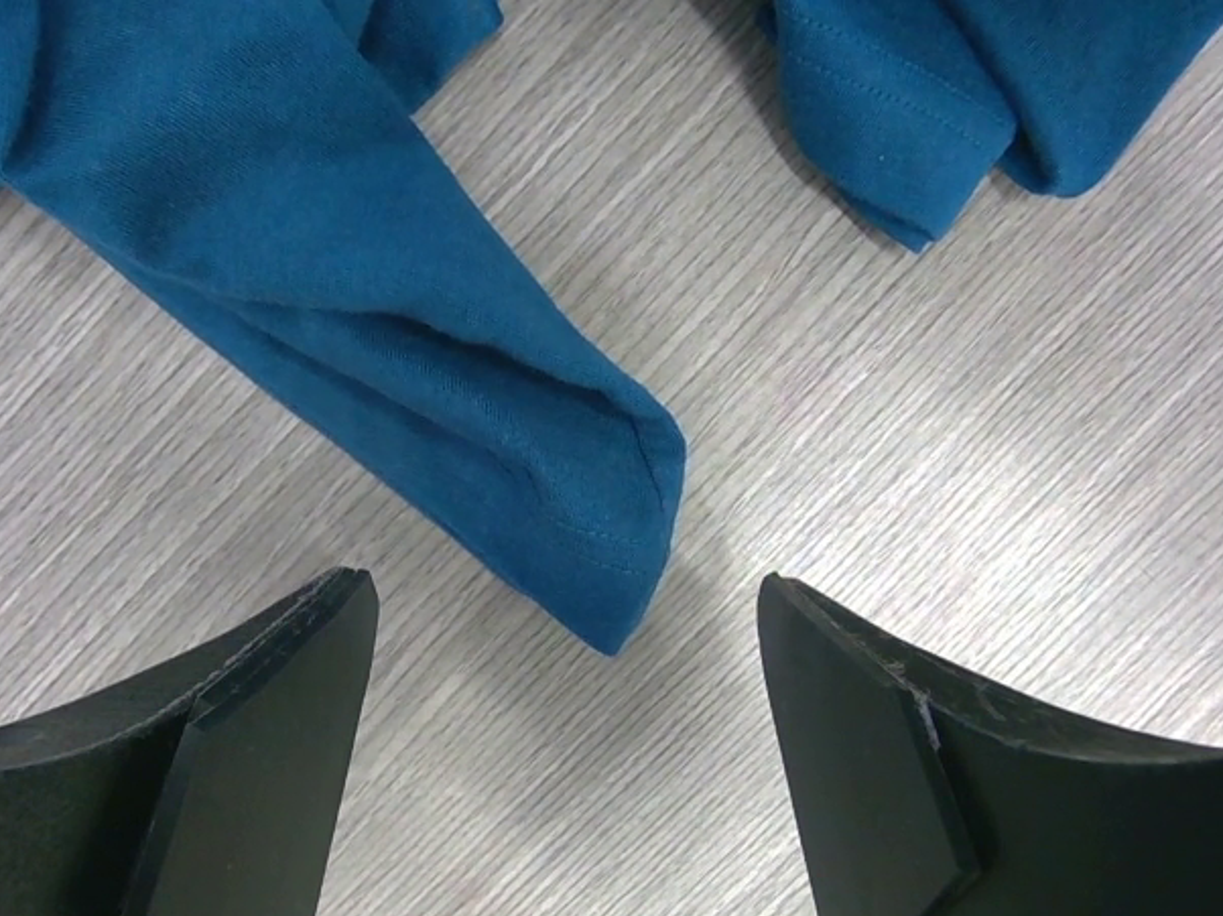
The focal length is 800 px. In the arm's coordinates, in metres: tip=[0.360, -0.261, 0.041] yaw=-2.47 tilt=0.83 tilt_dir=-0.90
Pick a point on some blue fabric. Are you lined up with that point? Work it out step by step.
Blue fabric: at (230, 147)
Going straight down, the gripper lands at: (565, 578)
Gap right in the picture ≈ -0.056 m
Gap up in the picture ≈ 0.076 m
Picture right, in the arm's axes = (cos(yaw), sin(yaw)) = (cos(-2.47), sin(-2.47)) = (-0.783, -0.622)
Picture up, in the arm's axes = (-sin(yaw), cos(yaw)) = (0.622, -0.783)
Move = gap right × picture right + gap up × picture up = -0.056 × (-0.783, -0.622) + 0.076 × (0.622, -0.783) = (0.091, -0.025) m
Target = tip + move = (0.360, -0.261) + (0.091, -0.025) = (0.451, -0.286) m
Distance to move = √(0.091² + (-0.025)²) = 0.094 m
Lined up (within 0.02 m)? 0.094 ≥ 0.02, so no
